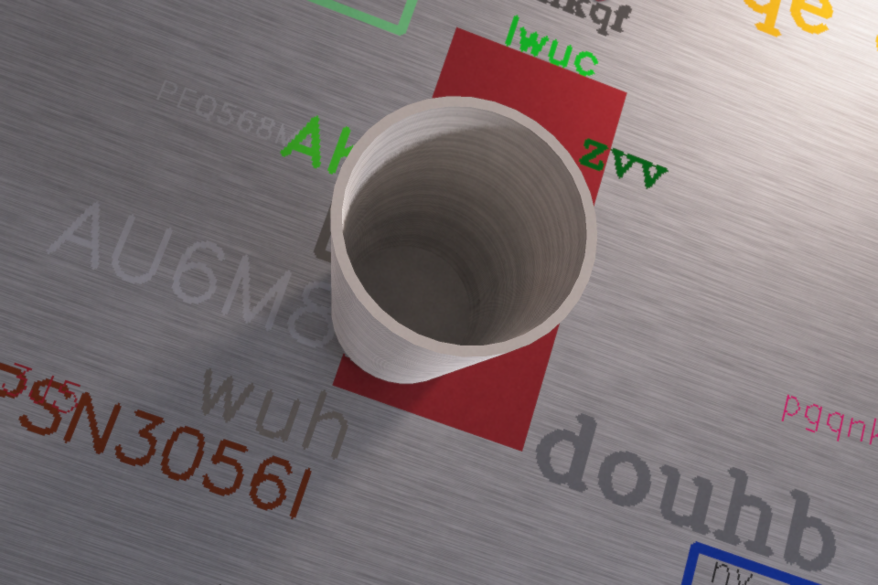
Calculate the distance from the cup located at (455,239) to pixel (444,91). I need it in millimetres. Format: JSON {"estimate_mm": 68}
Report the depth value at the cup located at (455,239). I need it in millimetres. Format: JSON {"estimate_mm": 408}
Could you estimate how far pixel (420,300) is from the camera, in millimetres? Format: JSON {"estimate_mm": 420}
